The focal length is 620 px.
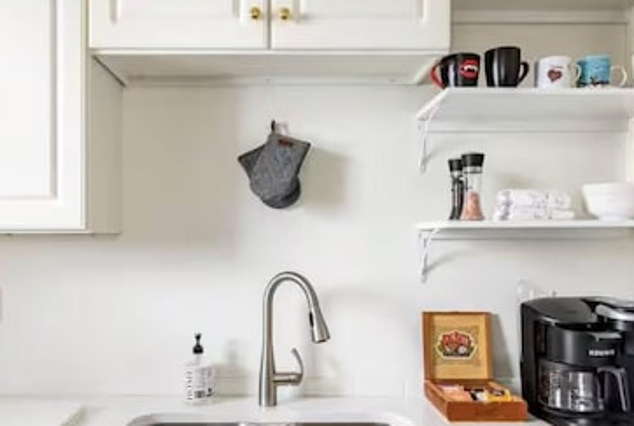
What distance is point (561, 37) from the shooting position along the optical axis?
1.98 meters

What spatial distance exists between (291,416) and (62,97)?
1025 mm

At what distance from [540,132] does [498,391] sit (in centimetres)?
79

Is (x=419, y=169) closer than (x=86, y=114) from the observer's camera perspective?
No

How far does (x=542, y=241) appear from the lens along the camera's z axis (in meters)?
1.95

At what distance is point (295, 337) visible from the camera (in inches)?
73.8

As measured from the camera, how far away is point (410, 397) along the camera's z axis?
187 centimetres

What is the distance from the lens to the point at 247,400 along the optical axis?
5.89ft

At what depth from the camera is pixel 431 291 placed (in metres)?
1.91

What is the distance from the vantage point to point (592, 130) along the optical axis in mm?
1964

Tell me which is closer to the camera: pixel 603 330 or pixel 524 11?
pixel 603 330

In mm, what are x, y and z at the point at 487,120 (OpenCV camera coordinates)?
(508, -276, 1941)

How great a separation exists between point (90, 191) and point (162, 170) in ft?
1.17

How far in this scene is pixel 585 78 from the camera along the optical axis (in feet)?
5.71

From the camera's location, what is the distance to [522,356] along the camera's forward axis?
1.87 metres

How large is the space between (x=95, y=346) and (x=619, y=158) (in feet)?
5.51

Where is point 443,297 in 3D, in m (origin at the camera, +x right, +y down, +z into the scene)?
(0.38, 0.26, 1.92)

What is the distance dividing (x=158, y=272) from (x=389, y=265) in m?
0.70

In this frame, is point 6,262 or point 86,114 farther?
point 6,262

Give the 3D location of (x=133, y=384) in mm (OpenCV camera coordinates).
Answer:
(-559, 523, 1828)

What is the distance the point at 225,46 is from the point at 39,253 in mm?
855
